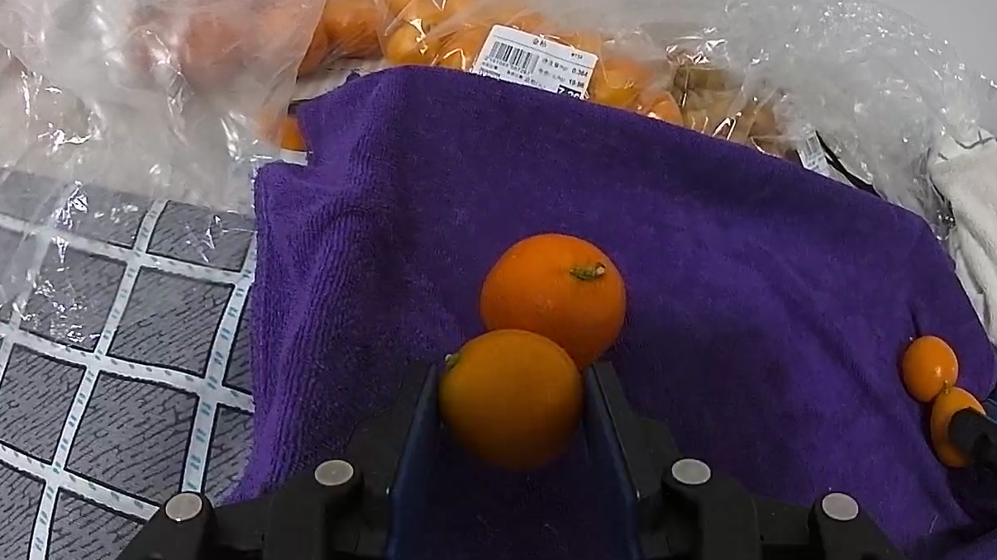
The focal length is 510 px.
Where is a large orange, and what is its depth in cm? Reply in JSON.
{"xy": [557, 287], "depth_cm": 13.6}
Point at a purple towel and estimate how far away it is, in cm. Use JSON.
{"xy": [782, 291], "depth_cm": 20.9}
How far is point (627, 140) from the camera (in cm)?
21.0
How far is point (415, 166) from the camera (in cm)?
17.3
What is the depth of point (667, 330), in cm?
17.8
